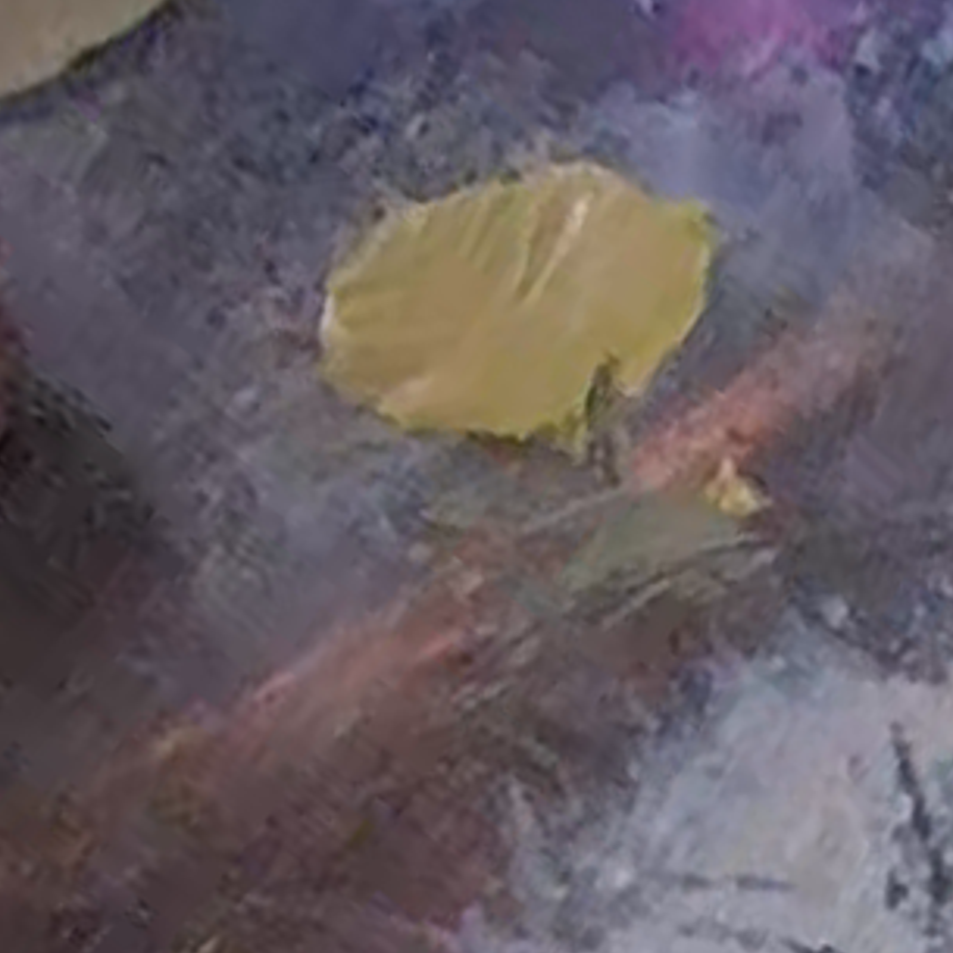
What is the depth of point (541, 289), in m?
0.645
